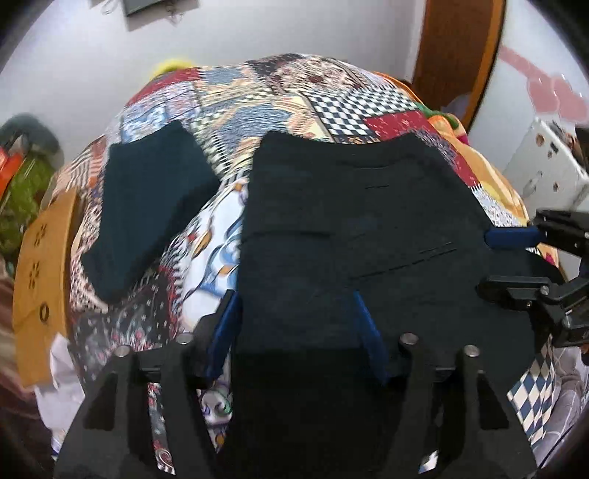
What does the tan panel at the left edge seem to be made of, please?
It seems to be wood.
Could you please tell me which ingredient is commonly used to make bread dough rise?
Yeast.
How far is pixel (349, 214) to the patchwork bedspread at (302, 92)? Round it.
34 centimetres
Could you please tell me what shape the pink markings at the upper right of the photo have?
The pink markings are shaped like hearts.
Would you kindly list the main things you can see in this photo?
I can see dark pieces of clothing, a patterned bedspread, black gripper parts, a tan board, a brown door and a pale wall.
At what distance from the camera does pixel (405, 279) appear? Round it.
12 centimetres
